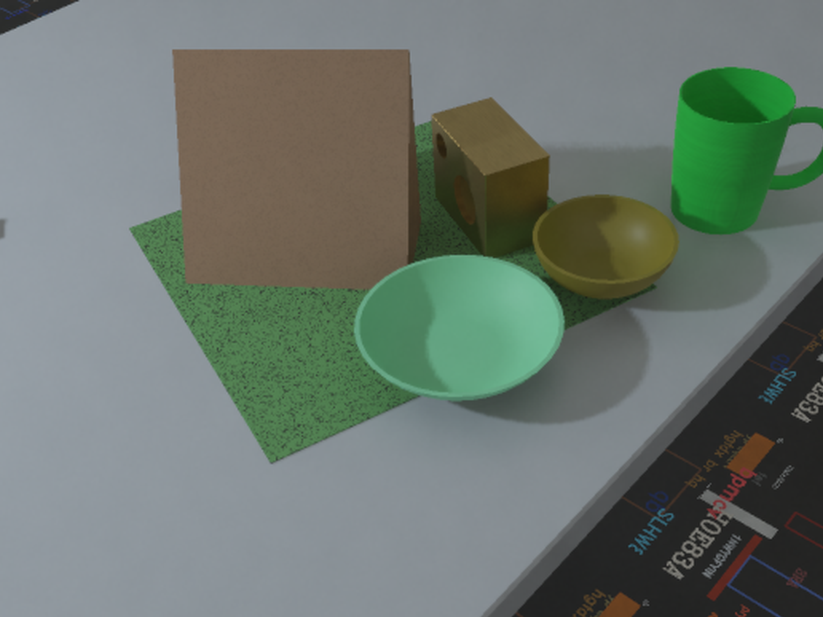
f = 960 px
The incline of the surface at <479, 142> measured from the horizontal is 0°.
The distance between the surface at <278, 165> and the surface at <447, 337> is 0.158 m.
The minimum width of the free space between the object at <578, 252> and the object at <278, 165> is 0.080 m.
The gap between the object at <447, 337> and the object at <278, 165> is 0.019 m.
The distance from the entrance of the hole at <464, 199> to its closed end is 0.005 m.
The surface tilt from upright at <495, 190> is 0°.
